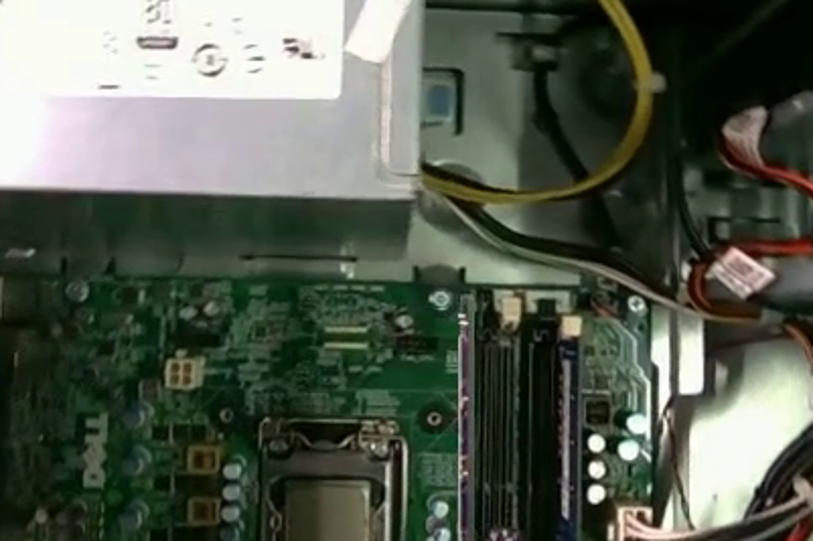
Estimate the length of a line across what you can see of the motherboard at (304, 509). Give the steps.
True span ≈ 21.4 cm
Edge pixels: (13, 509), (613, 509)
Span in pixels = 613 − 13 = 600 px
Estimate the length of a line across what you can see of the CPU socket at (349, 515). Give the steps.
True span ≈ 4.6 cm
Edge pixels: (264, 515), (396, 515)
Span in pixels = 396 − 264 = 132 px
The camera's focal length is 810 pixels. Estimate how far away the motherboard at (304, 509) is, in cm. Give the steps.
Depth = focal length × true span / span in pixels = 810 × 21.4 / 600 = 28.9 cm
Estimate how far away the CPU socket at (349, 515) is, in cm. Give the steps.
Depth = focal length × true span / span in pixels = 810 × 4.6 / 132 = 28.2 cm
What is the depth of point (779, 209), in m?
0.308
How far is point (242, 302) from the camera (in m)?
0.293
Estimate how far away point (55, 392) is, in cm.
28.8
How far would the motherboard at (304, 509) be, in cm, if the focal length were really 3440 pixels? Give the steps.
Depth = focal length × true span / span in pixels = 3440 × 21.4 / 600 = 122.7 cm
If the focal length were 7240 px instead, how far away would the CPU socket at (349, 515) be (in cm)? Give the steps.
Depth = focal length × true span / span in pixels = 7240 × 4.6 / 132 = 252.3 cm
